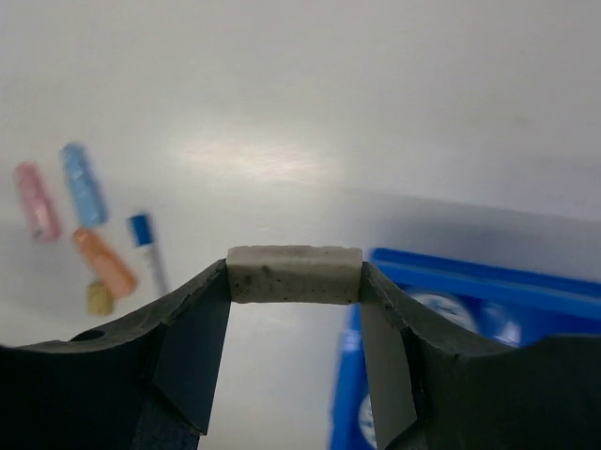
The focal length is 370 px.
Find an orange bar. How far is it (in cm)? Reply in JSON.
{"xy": [100, 258], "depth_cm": 37.8}
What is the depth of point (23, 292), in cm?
40.9
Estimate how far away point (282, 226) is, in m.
0.341
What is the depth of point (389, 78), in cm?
30.7
